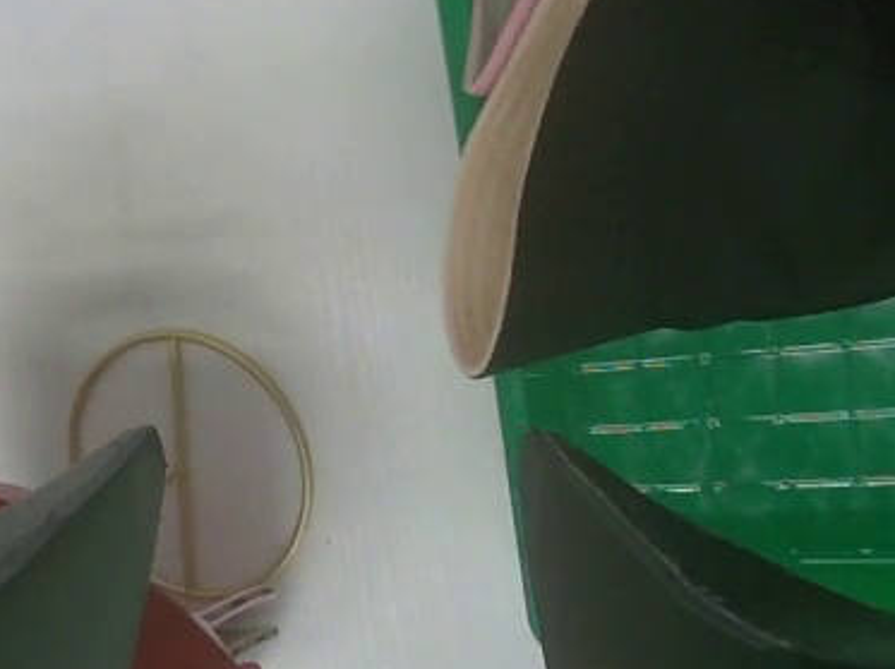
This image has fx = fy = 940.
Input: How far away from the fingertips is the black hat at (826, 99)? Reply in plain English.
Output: Distance from the fingertips to the black hat at (826, 99): 23 cm.
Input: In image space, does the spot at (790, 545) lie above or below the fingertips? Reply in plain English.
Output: The spot at (790, 545) appears below the fingertips in the image.
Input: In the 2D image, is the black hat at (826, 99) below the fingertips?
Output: No.
